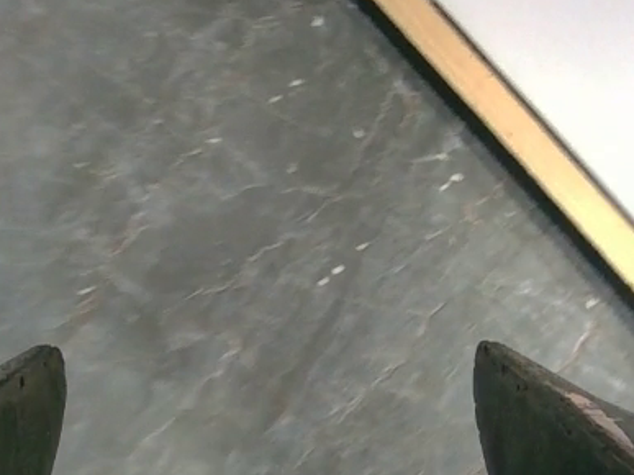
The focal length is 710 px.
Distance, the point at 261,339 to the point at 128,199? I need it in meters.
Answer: Somewhere around 0.078 meters.
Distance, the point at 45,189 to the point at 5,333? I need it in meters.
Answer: Somewhere around 0.061 meters.
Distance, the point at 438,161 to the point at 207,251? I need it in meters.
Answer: Somewhere around 0.100 meters.
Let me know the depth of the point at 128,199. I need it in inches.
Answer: It's about 11.2 inches away.
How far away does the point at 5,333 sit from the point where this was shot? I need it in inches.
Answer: The point at 5,333 sits about 11.0 inches away.
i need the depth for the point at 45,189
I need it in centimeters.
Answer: 28.2 centimeters or so.
